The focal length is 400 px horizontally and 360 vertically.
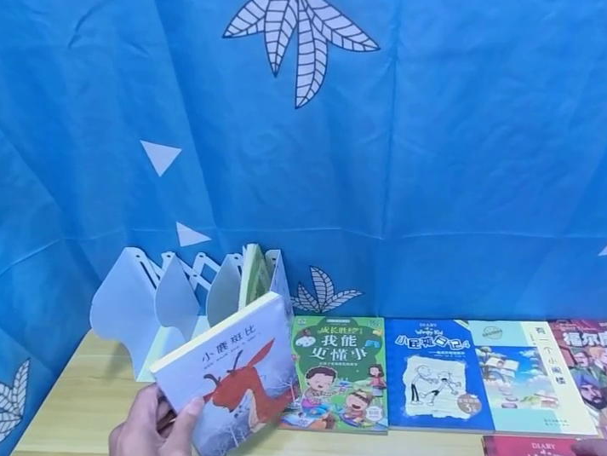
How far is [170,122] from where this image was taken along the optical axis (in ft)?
1.664

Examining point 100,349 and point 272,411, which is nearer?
point 272,411

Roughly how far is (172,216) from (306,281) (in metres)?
0.235

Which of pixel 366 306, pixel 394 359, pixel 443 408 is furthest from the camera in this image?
pixel 366 306

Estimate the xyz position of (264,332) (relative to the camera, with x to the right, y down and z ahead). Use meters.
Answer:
(-0.042, 0.126, 0.428)

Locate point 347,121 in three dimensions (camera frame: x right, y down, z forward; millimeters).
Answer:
(50, -132, 463)

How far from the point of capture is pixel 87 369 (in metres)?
0.674

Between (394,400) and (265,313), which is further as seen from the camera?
(394,400)

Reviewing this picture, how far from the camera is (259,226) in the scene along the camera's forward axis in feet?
1.948

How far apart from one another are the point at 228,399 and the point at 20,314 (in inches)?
14.96

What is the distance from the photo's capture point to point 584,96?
16.18 inches

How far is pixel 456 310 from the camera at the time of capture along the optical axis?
668mm

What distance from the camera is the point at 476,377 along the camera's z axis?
58.3 centimetres

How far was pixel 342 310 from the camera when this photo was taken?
70.8cm

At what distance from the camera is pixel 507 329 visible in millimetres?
650

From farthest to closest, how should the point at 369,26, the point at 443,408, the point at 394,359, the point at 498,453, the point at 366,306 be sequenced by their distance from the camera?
the point at 366,306 > the point at 394,359 > the point at 443,408 > the point at 498,453 > the point at 369,26

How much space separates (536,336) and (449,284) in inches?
7.10

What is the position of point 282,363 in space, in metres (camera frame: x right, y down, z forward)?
(-0.025, 0.182, 0.476)

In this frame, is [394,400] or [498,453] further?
[394,400]

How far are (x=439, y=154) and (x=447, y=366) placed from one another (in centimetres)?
36.6

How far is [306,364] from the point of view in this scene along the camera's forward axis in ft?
2.085

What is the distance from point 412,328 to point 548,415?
0.235m

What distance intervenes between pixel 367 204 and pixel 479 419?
37.1 centimetres
